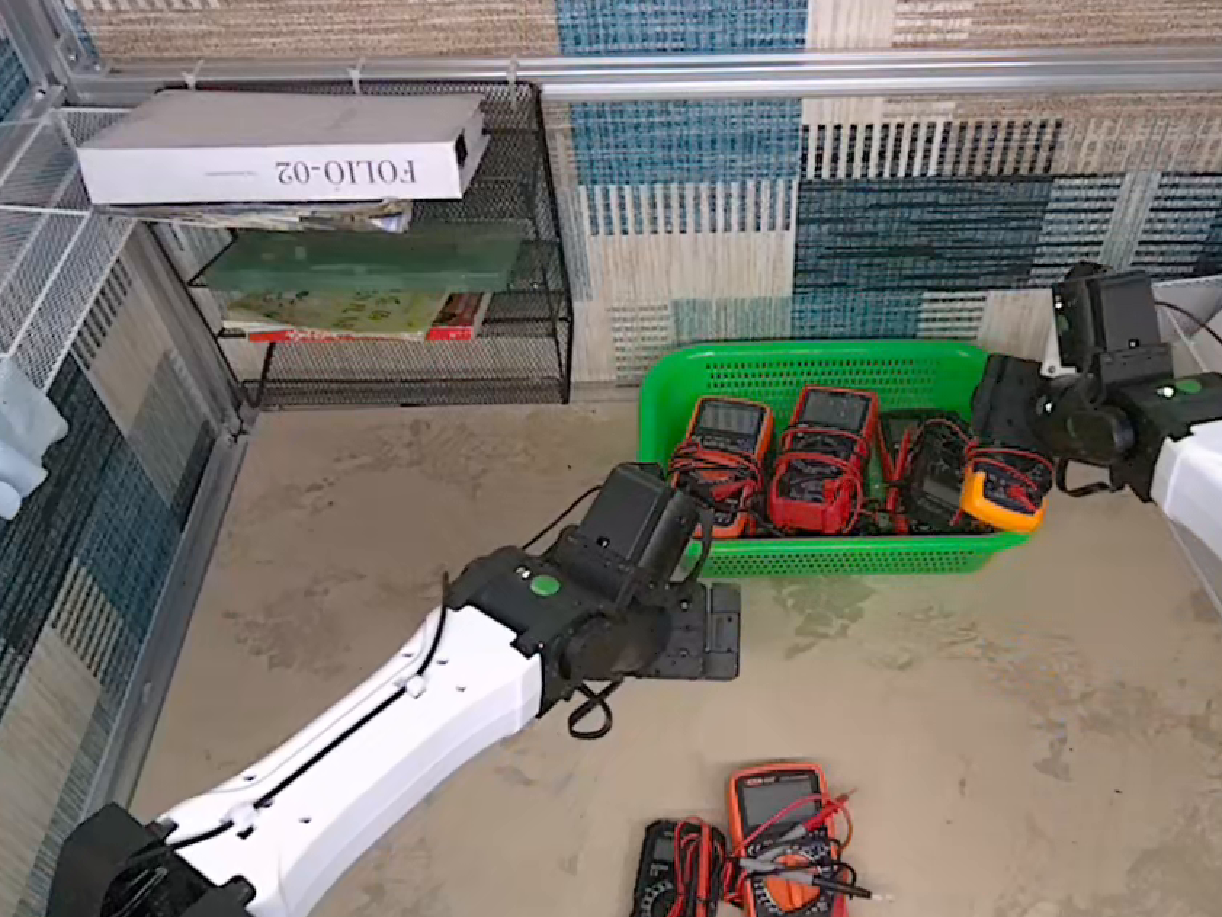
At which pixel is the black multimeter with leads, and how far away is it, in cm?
(683, 865), 85.5 cm
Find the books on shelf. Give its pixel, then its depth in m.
(269, 282), 0.942 m
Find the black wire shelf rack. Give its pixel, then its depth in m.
(467, 301), 1.061 m
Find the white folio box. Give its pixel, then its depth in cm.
(439, 137), 80.9 cm
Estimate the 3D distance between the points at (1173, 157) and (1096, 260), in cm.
13.2
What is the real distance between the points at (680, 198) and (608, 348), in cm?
20.7
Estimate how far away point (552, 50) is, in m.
0.96
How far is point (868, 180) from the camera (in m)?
1.07
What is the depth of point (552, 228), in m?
1.07
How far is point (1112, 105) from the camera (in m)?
1.02
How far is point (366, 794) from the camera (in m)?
0.48
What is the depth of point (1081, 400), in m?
0.75
